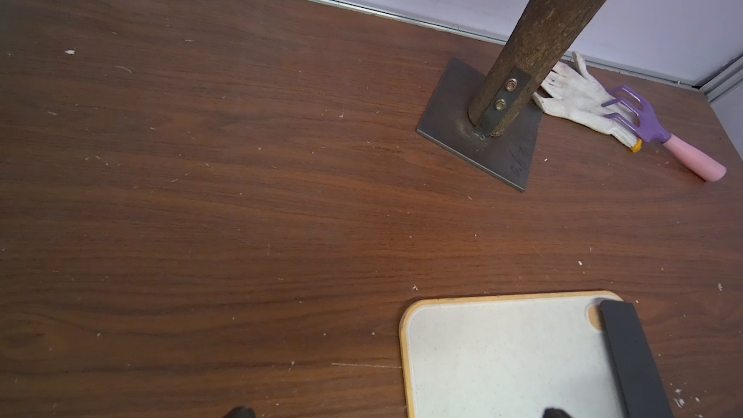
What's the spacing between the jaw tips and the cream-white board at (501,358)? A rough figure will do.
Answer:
about 19 centimeters
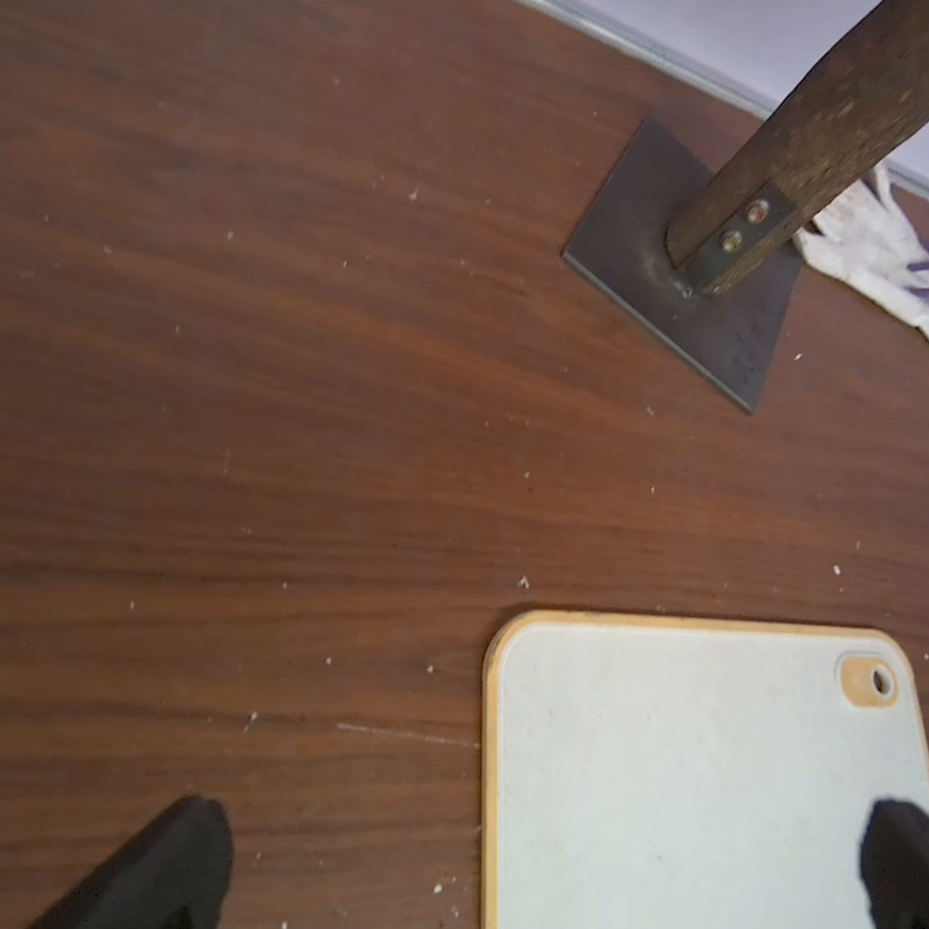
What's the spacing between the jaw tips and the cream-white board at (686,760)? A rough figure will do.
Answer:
about 22 centimeters
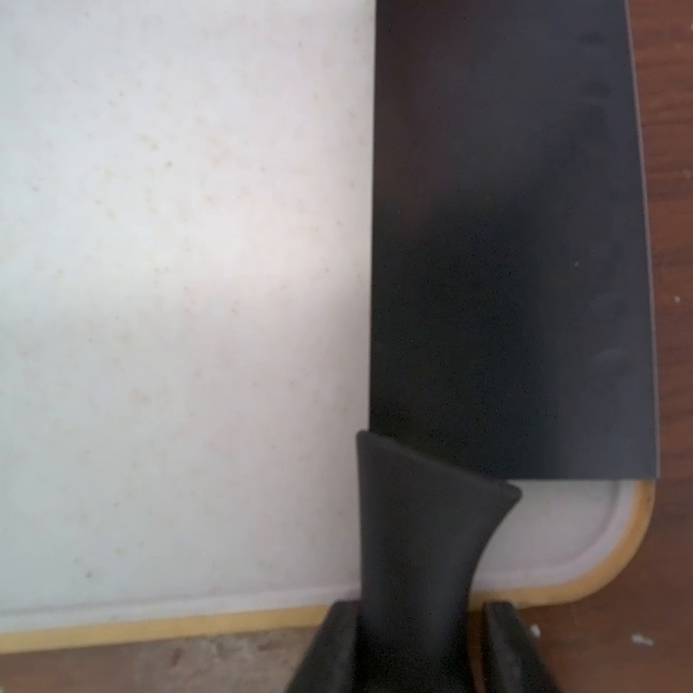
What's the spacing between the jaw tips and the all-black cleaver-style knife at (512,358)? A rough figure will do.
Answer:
about 6 centimeters
